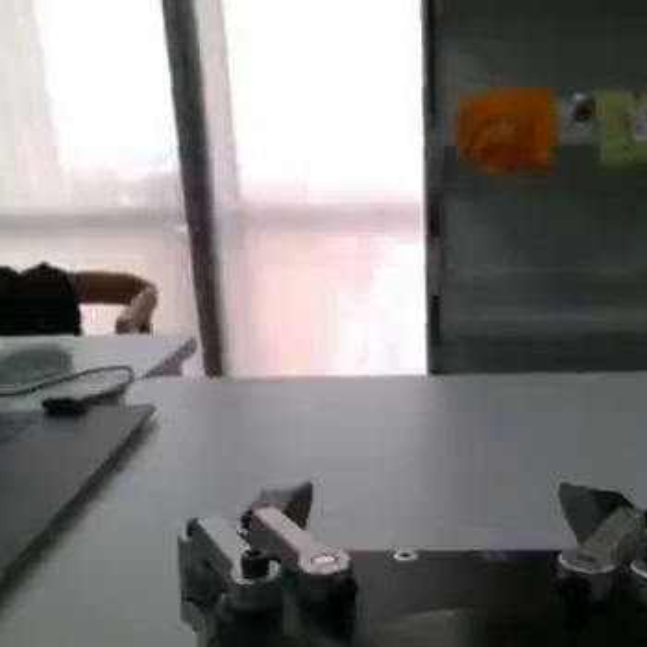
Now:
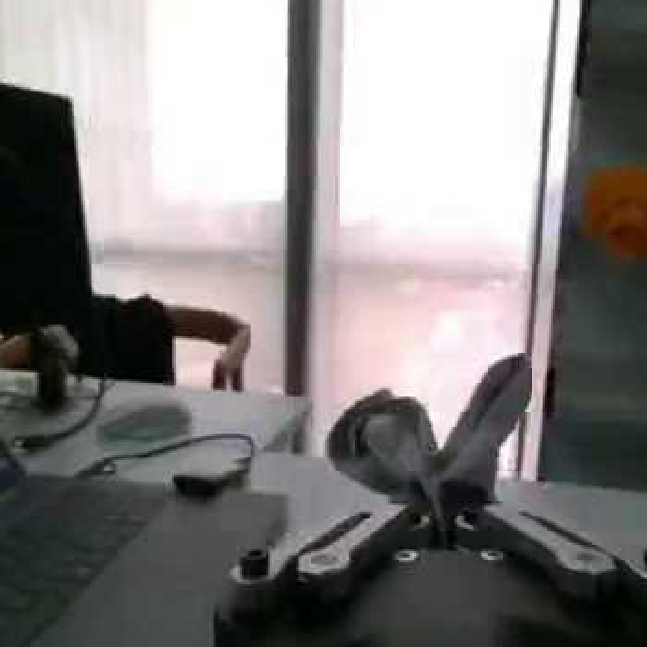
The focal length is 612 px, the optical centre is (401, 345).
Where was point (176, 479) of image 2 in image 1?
[45, 403]
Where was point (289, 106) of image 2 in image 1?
[168, 56]
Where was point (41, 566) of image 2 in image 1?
out of view
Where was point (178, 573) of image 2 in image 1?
[34, 472]
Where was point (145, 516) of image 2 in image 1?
[7, 435]
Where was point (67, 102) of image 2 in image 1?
out of view
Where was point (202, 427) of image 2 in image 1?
[81, 364]
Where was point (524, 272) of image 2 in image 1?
[421, 206]
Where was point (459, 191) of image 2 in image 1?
[350, 130]
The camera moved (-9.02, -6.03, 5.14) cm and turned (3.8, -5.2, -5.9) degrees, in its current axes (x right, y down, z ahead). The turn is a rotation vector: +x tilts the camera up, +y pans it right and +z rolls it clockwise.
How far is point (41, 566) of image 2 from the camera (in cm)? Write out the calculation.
Same point in image 1: out of view, so can't triangulate
Depth ≈ 42.8 cm
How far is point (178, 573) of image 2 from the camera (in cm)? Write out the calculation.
Same point in image 1: (34, 472)
Lens distortion: small
Without the rotation = (34, 472) rotated by (-3.8, 5.2, 5.9) degrees = (89, 473)
Disparity in y = 473 − 573 = -100 px
Pixels from centre = 473 − 345 = 128 px
Depth = (focal length × move down − pixels from centre × move ahead) / disparity = (612 × (-6.03) − 128 × 5.14) / (-100) = (-3690.36 − 657.92) / (-100) = -4348.28 / (-100) = 43.5 cm
